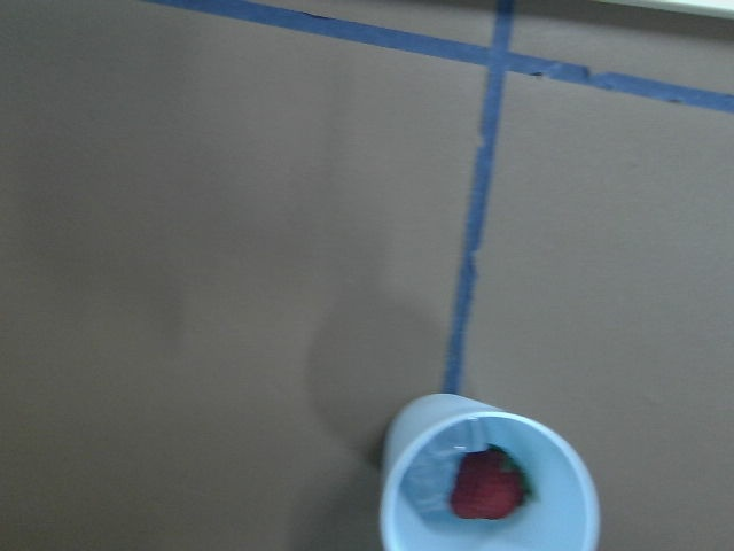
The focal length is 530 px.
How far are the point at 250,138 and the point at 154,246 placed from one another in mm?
73

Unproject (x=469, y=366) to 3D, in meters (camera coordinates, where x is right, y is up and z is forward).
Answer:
(0.053, -0.045, 0.275)

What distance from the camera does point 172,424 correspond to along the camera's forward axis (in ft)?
0.876

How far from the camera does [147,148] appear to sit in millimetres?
267

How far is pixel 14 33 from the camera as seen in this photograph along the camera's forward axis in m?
0.263

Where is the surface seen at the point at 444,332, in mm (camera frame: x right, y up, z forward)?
(40, -28, 275)

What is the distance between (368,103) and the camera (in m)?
0.273

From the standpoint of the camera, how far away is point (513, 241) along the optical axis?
0.277m

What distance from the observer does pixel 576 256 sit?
0.279m

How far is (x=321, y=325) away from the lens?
0.271 metres

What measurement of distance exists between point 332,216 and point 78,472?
179 mm

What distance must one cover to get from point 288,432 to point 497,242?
144 mm

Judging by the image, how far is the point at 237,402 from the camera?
10.58 inches

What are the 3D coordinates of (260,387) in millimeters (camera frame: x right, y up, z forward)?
(-54, -55, 269)

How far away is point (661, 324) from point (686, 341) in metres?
0.017

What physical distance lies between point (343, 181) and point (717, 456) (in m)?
0.245

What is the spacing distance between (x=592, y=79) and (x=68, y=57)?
268 mm

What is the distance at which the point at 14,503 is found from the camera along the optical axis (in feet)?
0.859
